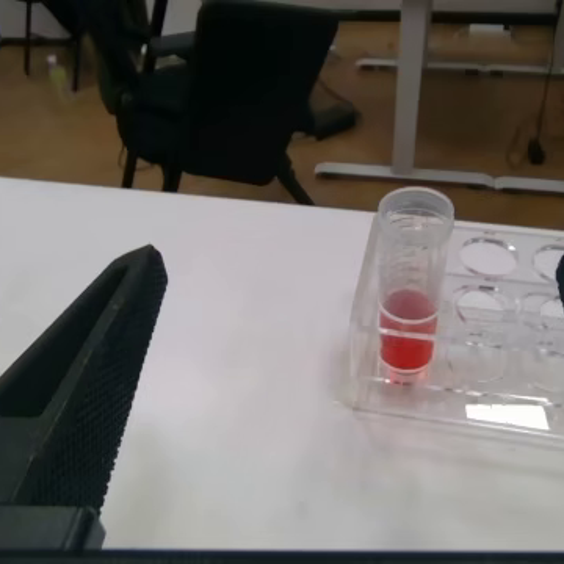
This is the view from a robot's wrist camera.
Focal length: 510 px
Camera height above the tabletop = 0.247 metres.
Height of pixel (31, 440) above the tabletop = 0.174 metres.
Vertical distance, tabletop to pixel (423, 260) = 0.102 metres.
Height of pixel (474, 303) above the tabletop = 0.063 metres.
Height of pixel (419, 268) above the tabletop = 0.098 metres.
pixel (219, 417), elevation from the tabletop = 0.000 metres.
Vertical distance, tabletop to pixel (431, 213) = 0.120 metres.
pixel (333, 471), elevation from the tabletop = 0.000 metres.
